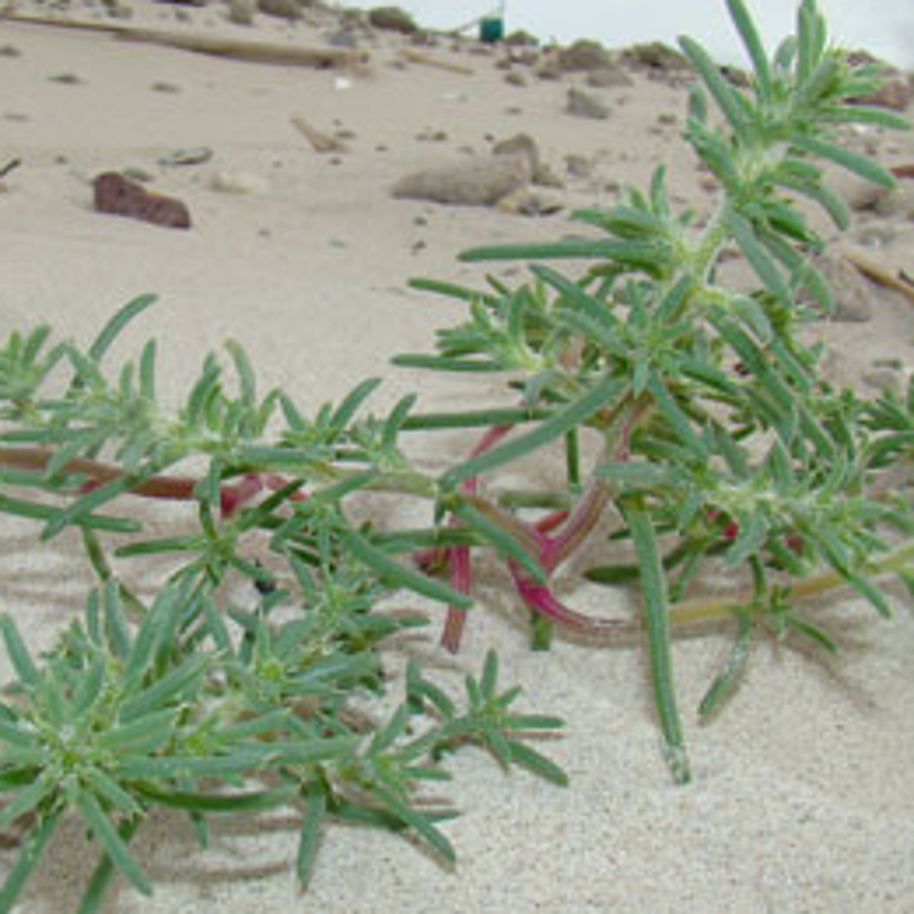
Q: Camera-wise, the dark stone at (467, 180) or the piece of wood at (190, 40), which is closer?
A: The dark stone is closer to the camera.
Q: Tell me how long the dark stone at (467, 180) is, end to end.
A: Best guess, 0.11 meters.
